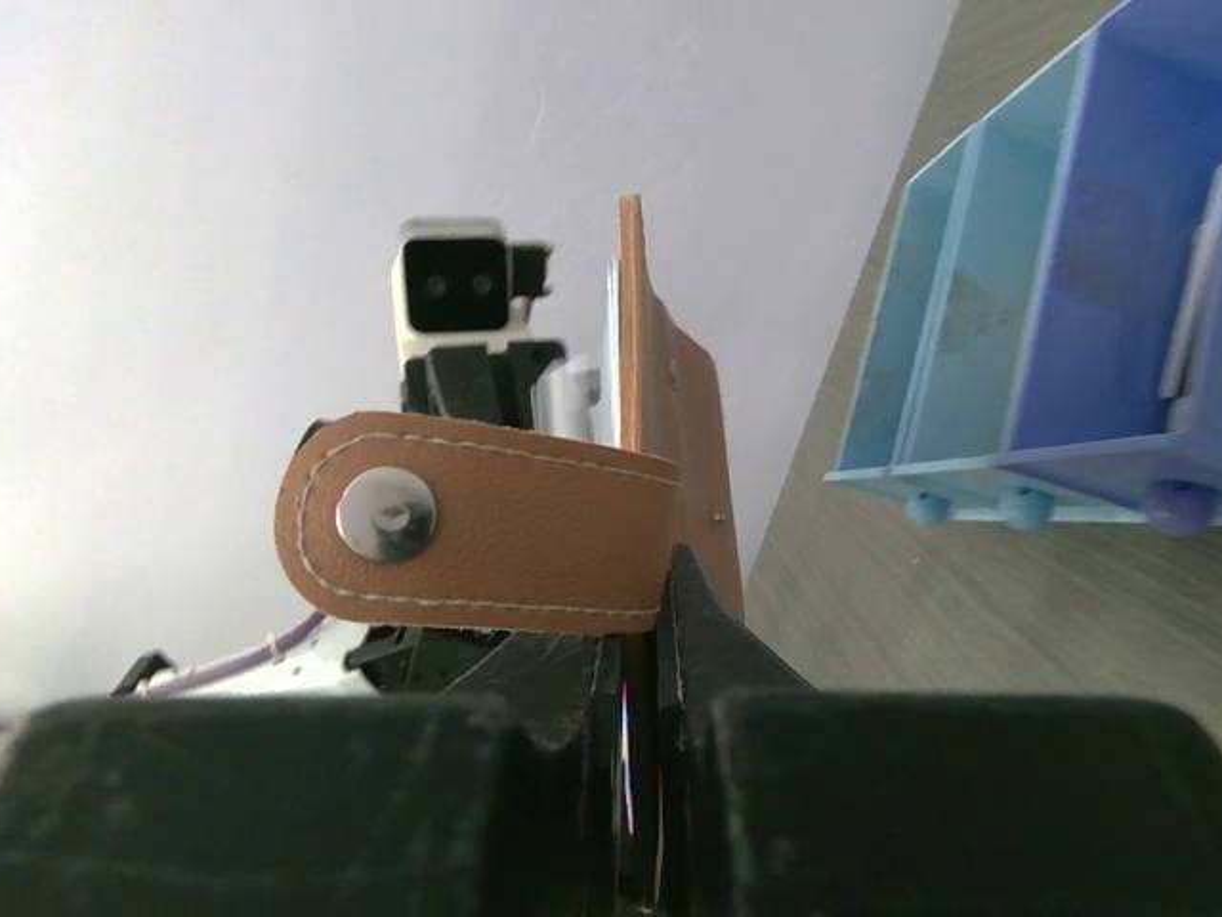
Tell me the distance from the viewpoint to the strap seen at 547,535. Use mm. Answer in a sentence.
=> The z-distance from the camera to the strap seen at 547,535 is 90mm.
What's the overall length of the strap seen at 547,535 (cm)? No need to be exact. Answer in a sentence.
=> Tip to tip, the strap seen at 547,535 measures about 4cm.
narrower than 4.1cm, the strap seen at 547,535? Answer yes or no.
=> Yes
